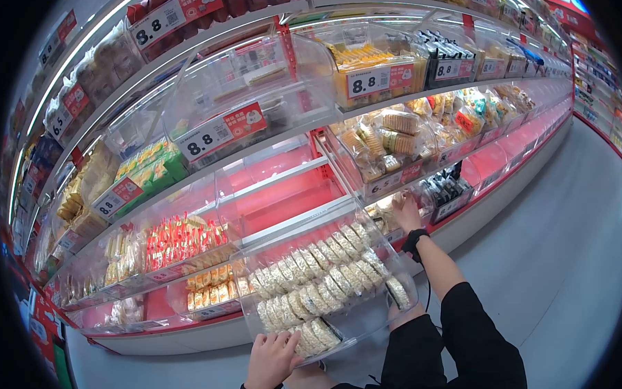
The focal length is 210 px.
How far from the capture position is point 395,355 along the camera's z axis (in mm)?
377

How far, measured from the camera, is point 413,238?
456mm

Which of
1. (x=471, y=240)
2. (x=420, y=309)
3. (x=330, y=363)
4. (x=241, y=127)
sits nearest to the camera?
(x=241, y=127)

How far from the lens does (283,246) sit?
0.52 metres

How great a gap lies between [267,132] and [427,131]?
1.474ft

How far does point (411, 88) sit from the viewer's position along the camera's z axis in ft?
1.36

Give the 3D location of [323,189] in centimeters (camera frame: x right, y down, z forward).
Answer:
(5.8, -2.2, 97.7)

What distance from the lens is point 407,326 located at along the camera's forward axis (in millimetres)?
411

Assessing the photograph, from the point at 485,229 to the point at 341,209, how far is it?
821mm

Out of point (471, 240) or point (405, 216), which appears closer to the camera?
point (405, 216)

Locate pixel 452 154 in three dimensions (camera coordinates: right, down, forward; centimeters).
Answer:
(42.4, -12.1, 52.3)

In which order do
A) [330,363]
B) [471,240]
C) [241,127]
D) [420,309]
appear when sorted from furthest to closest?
[471,240] → [330,363] → [420,309] → [241,127]

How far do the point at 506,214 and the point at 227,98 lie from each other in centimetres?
141.7

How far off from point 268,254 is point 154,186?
32.5 centimetres

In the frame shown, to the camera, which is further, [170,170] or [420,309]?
[420,309]

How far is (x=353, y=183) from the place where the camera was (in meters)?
0.61

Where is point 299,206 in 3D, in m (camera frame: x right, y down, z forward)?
(-0.053, 0.052, 0.947)

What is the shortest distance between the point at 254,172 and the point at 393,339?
1109 millimetres

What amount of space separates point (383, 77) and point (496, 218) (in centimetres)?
97.9

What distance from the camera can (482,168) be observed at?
2.406 ft

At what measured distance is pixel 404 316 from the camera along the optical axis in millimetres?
416

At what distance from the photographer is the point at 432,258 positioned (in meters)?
0.39

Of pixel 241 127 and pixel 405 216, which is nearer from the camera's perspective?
pixel 241 127
